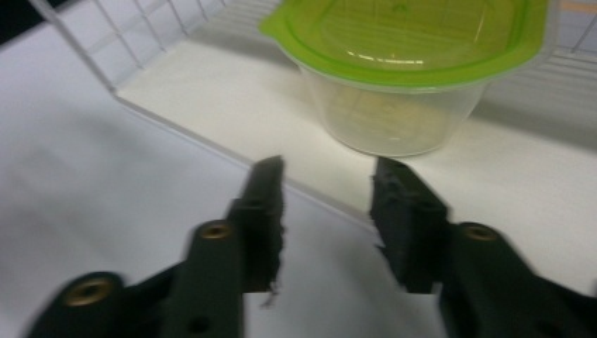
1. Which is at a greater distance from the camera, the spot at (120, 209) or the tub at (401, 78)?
The spot at (120, 209) is deeper.
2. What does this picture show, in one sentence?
The picture shows a robot gripper's dark fingers in front of a white shelf holding a see-through container with a green lid.
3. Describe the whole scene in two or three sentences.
A clear plastic container with a green lid sits on a white shelf bordered by white wire mesh. Two dark gripper fingers reach in from the bottom of the view, in front of the shelf. A plain, pale surface fills the area below and to the left of the shelf.
